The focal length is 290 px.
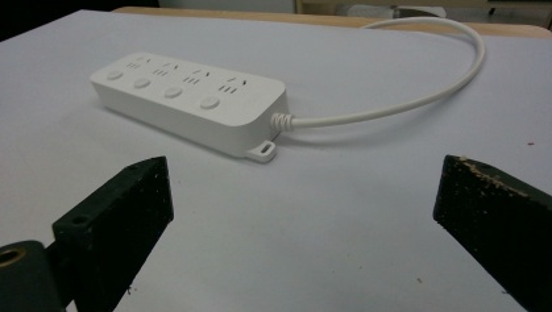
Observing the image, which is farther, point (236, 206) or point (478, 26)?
point (478, 26)

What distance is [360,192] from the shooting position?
0.18 m

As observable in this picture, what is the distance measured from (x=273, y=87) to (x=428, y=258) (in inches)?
6.25

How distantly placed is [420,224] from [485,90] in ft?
0.54

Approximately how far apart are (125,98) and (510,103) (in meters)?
0.33

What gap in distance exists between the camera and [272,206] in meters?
0.18

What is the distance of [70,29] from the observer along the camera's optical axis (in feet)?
1.75

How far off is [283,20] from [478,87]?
1.101 feet

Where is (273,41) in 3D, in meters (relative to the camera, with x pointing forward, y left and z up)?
(0.376, 0.003, 0.151)

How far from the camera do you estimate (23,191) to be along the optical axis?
218 mm

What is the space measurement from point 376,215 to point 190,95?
6.63 inches

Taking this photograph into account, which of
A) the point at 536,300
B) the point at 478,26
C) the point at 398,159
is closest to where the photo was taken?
the point at 536,300

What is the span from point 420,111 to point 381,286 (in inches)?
6.17

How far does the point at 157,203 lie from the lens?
0.280 feet

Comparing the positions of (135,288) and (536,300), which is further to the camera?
(135,288)

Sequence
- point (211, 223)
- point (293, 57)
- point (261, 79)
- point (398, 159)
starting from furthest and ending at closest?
point (293, 57) → point (261, 79) → point (398, 159) → point (211, 223)

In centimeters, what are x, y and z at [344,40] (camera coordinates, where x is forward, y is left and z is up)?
(35.8, -8.6, 14.5)

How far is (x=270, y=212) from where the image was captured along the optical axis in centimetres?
17.8

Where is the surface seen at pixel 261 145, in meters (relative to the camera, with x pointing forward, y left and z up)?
(0.214, 0.011, 0.008)

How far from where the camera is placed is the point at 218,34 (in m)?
0.42

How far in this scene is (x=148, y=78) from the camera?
269 mm

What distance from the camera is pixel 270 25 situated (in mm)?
420

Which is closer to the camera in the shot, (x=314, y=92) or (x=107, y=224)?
(x=107, y=224)
